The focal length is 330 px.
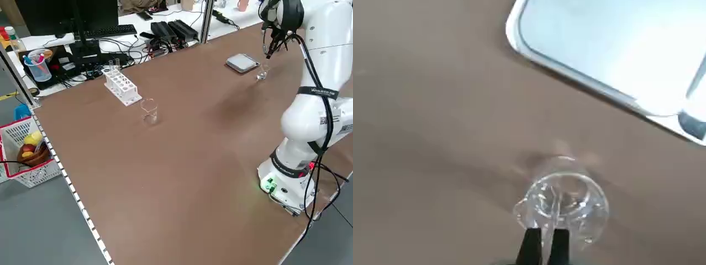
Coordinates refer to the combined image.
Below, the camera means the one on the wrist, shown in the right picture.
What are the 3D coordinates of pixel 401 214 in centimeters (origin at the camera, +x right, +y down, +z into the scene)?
(-11.3, 7.3, 30.3)

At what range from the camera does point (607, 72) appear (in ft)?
0.802

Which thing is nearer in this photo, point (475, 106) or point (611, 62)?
point (611, 62)

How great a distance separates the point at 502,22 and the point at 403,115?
115 mm

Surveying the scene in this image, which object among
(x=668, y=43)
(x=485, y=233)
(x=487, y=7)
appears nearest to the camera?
(x=668, y=43)

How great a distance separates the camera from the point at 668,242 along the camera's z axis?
0.955 ft

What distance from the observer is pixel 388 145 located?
29.7 centimetres

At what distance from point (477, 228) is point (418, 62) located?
0.153 metres

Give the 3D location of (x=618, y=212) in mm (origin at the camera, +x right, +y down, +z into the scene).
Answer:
(81, 73, 291)

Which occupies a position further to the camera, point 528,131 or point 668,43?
point 528,131

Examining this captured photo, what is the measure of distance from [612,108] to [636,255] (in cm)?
13.9

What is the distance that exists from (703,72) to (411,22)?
0.783 ft

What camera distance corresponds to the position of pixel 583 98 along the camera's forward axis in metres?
0.281

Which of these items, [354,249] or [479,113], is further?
[354,249]

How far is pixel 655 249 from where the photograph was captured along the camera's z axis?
0.293 meters

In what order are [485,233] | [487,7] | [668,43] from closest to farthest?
[668,43] < [487,7] < [485,233]

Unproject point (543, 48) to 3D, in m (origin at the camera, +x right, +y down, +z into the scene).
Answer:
(0.011, -0.062, 0.246)

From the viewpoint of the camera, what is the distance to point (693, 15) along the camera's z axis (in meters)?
0.234

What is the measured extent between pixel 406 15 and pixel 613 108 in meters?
0.188

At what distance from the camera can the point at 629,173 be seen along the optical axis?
0.286 m

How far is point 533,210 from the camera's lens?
0.247 metres

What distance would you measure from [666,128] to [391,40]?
0.245 metres

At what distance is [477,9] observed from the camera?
0.279 meters
